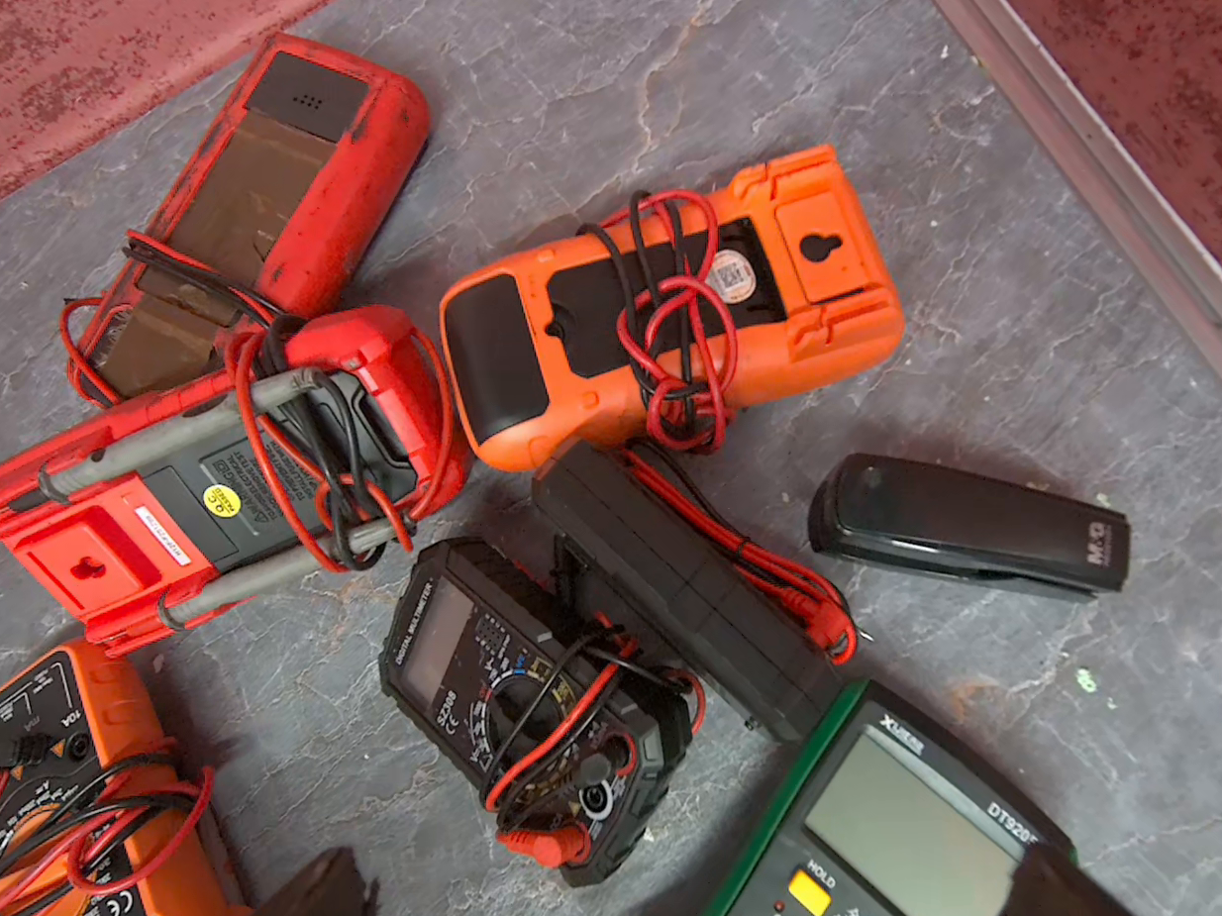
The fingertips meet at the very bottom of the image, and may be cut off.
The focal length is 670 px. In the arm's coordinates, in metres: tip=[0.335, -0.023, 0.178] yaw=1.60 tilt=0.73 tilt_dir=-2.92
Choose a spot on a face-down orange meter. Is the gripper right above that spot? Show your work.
Face-down orange meter: at (565, 354)
Going straight down, the gripper lands at: (755, 768)
Error right in the picture: about -0.062 m
Error up in the picture: about 0.136 m
Picture right, in the arm's axes = (cos(yaw), sin(yaw)) = (cos(1.60), sin(1.60)) = (-0.029, 1.000)
Picture up, in the arm's axes = (-sin(yaw), cos(yaw)) = (-1.000, -0.029)
Move = error right * picture right + error up * picture up = -0.062 * (-0.029, 1.000) + 0.136 * (-1.000, -0.029) = (-0.134, -0.066) m
New position = tip + move = (0.335, -0.023) + (-0.134, -0.066) = (0.201, -0.089) m
Length of the move = sqrt((-0.134)^2 + (-0.066)^2) = 0.149 m
Lined up (within 0.02 m)? 0.149 >= 0.02, so no
